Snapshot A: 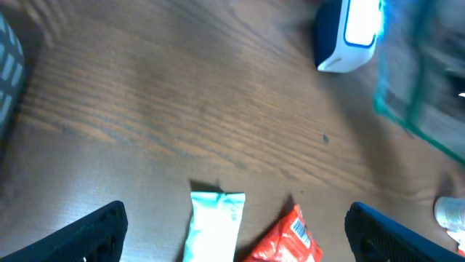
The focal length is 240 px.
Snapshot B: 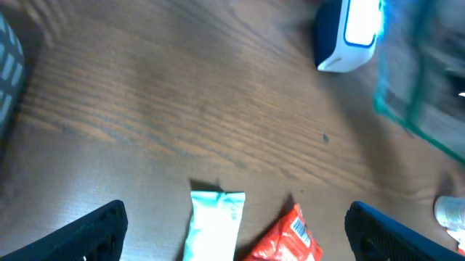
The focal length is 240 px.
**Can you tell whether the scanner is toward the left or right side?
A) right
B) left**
A

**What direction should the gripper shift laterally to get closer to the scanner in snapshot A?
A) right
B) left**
A

